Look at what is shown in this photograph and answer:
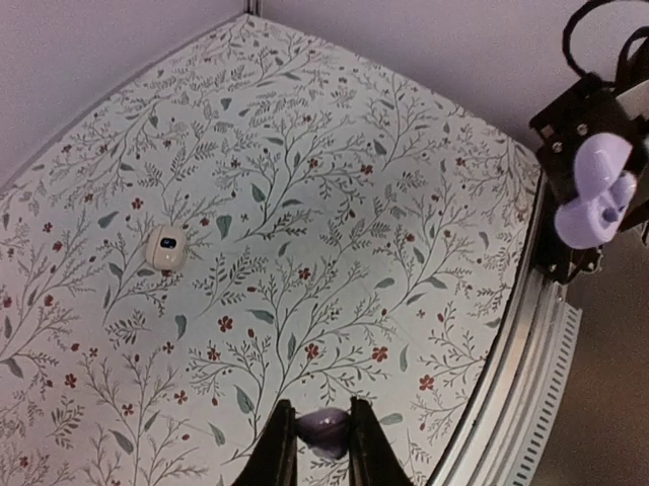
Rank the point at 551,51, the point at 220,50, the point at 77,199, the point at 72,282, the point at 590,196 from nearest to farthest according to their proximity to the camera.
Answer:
the point at 590,196 < the point at 72,282 < the point at 77,199 < the point at 551,51 < the point at 220,50

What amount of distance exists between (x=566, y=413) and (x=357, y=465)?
0.455 metres

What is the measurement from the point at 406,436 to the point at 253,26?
30.33 inches

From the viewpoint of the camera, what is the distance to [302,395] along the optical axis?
326 mm

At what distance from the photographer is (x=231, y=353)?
33.7cm

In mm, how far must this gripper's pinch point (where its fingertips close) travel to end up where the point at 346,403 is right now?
262

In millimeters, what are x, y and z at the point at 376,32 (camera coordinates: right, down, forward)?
(112, -419, 615)

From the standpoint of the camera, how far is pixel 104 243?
0.374m

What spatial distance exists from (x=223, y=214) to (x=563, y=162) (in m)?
0.360

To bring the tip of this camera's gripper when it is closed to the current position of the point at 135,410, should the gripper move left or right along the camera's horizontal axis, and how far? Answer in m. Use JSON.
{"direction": "left", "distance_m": 0.193}

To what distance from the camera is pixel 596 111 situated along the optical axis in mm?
144

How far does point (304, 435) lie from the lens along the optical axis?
0.238ft

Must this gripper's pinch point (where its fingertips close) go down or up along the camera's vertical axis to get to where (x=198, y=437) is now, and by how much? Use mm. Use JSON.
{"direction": "down", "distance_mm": 147}

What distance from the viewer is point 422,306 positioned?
38.7cm

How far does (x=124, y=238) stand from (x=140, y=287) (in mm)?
71

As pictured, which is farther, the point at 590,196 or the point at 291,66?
the point at 291,66

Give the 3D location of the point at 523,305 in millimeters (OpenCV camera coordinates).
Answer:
(270, 89, 403)

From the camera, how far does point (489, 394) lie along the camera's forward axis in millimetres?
343

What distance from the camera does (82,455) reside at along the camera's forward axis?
256 mm

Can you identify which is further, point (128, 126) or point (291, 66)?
point (291, 66)

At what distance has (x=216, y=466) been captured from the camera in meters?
0.280

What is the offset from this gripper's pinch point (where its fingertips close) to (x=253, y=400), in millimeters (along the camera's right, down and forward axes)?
(-69, 111, 224)

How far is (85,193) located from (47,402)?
279 millimetres

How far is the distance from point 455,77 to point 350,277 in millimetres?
474

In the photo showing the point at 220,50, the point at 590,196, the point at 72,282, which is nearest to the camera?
the point at 590,196

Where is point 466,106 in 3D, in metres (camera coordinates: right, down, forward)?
(0.295, -0.267, 0.627)

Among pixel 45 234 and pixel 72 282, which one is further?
pixel 45 234
